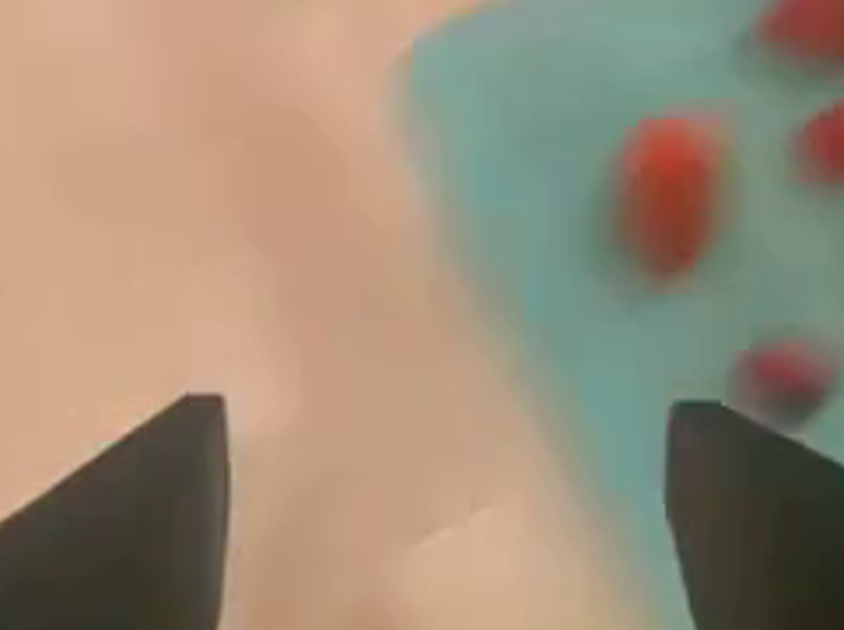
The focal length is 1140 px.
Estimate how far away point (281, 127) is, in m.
0.381
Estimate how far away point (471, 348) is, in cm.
35.0
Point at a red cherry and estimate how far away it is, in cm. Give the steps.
Location: (674, 152)
Edges: (621, 197), (716, 197)
Apparent size = 716 - 621 = 95 px
True size ≈ 2.6 cm
Depth = focal length × true size / apparent size = 1140 × 2.6 / 95 = 31.2 cm
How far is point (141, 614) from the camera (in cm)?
7.2
